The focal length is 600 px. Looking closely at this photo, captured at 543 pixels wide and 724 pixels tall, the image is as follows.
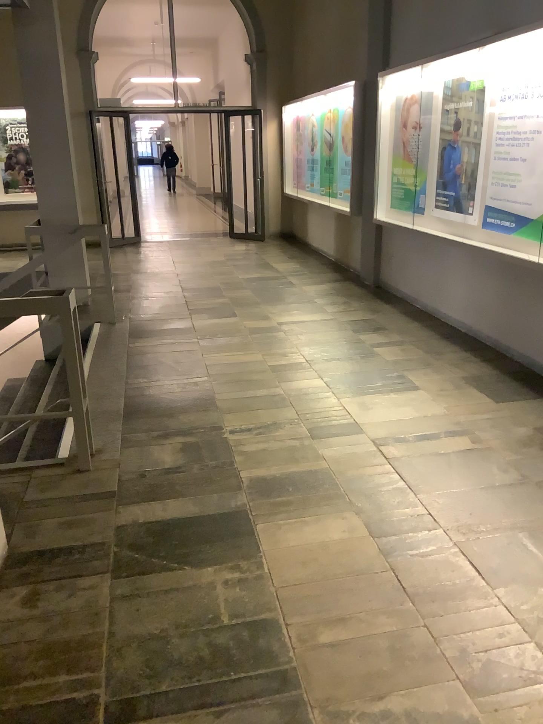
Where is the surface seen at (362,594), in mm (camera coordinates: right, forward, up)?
(326, 2139, -853)

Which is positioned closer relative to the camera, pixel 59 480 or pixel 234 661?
pixel 234 661

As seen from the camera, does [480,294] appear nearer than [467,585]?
No

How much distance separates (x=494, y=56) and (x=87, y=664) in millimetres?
4384

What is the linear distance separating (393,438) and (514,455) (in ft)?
2.03

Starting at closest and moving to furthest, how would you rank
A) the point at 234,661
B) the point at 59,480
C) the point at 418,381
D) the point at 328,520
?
the point at 234,661 → the point at 328,520 → the point at 59,480 → the point at 418,381

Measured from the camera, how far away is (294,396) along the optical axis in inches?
153

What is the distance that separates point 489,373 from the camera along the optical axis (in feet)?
13.9

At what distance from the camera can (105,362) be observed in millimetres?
4582

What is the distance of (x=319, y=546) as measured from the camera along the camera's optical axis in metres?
2.40

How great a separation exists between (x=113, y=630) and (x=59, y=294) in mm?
1551

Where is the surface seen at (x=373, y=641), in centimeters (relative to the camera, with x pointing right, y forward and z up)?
(33, 193, -92)

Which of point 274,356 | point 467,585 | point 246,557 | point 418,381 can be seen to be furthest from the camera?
point 274,356

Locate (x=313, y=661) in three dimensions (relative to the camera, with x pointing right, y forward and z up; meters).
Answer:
(0.14, 1.86, -0.95)

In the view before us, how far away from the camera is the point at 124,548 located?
240 centimetres

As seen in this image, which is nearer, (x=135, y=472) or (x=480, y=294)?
(x=135, y=472)

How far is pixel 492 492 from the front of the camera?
274cm

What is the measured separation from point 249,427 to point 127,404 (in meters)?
0.86

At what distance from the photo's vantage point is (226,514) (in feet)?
8.64

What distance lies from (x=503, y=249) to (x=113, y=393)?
2879 millimetres

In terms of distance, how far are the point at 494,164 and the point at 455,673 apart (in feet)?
11.8

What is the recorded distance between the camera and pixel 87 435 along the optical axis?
333 centimetres

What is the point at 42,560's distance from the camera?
234 centimetres
